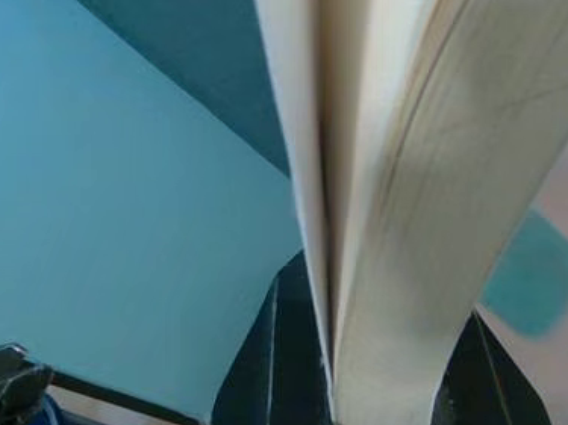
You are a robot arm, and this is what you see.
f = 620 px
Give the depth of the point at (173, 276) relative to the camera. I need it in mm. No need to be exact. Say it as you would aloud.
Eight hundred twelve millimetres

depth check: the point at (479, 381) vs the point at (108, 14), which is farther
The point at (108, 14)

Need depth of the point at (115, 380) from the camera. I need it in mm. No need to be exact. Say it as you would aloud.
Eight hundred fifty-nine millimetres

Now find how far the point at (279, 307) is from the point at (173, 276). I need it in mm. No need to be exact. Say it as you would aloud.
Seven hundred forty-nine millimetres

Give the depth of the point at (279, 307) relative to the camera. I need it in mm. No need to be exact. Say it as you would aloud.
Eighty millimetres

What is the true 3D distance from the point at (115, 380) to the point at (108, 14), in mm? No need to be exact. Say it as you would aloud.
Five hundred thirty-one millimetres

